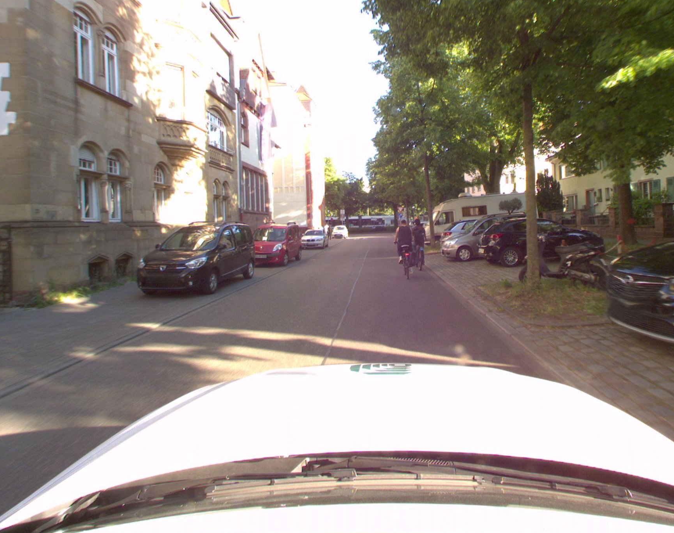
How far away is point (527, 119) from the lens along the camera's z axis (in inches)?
254

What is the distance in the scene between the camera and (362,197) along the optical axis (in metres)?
63.3

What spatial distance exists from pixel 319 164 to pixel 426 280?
40.6 metres

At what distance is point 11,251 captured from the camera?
29.1 ft

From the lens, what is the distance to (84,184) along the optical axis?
35.5ft

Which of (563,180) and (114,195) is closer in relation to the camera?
(114,195)

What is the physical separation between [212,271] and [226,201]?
11.2 meters

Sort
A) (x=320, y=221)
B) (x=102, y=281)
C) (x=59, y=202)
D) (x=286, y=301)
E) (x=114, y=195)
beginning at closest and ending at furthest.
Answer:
(x=286, y=301), (x=59, y=202), (x=102, y=281), (x=114, y=195), (x=320, y=221)

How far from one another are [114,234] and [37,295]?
2750 millimetres

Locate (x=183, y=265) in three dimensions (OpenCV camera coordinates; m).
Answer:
(-3.52, -0.07, 9.38)

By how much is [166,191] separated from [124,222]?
2.60 meters

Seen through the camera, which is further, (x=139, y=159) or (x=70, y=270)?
(x=139, y=159)

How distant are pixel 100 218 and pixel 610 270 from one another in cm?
1199

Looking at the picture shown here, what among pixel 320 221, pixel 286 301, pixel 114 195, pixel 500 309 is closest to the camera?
pixel 500 309

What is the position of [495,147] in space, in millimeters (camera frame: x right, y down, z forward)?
(12695, -9291, 28125)

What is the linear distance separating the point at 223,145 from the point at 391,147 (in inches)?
360

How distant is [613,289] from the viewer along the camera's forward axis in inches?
166

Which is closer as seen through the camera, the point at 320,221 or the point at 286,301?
the point at 286,301

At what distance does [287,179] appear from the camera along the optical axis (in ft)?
145

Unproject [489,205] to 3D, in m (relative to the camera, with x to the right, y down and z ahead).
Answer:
(8.70, -3.37, 20.47)

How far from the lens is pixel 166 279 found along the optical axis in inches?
363

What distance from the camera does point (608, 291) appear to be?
4297mm

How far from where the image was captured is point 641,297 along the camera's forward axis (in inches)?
158
